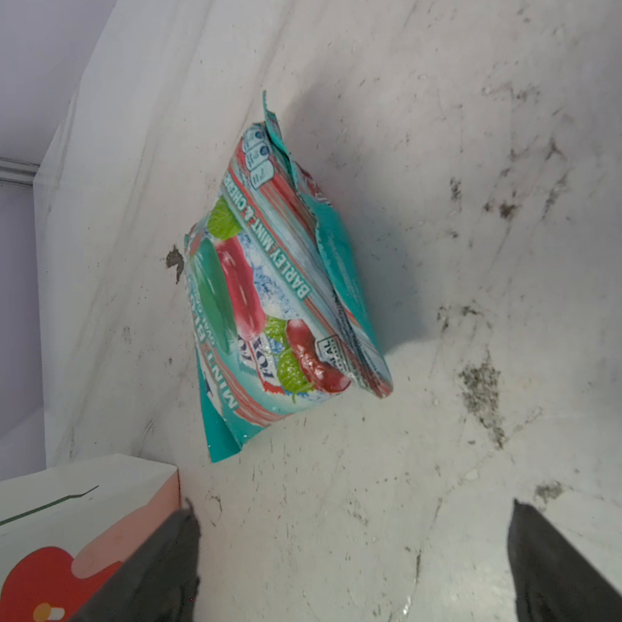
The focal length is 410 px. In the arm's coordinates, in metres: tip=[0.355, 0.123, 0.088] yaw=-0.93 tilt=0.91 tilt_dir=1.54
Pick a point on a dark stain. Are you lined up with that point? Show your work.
Dark stain: pixel (171, 257)
Where the gripper would land if lowered vertically: (483, 454)
Offset right in the picture: about -0.254 m
Offset up in the picture: about 0.089 m
Picture right, in the arm's axes = (cos(yaw), sin(yaw)) = (cos(-0.93), sin(-0.93)) = (0.598, -0.802)
Picture up, in the arm's axes = (-sin(yaw), cos(yaw)) = (0.802, 0.598)
Move = offset right * picture right + offset up * picture up = -0.254 * (0.598, -0.802) + 0.089 * (0.802, 0.598) = (-0.081, 0.257) m
Target = tip + move = (0.355, 0.123) + (-0.081, 0.257) = (0.274, 0.380) m
Length of the move = sqrt((-0.081)^2 + 0.257^2) = 0.269 m
Lined up (within 0.02 m)? 0.269 >= 0.02, so no
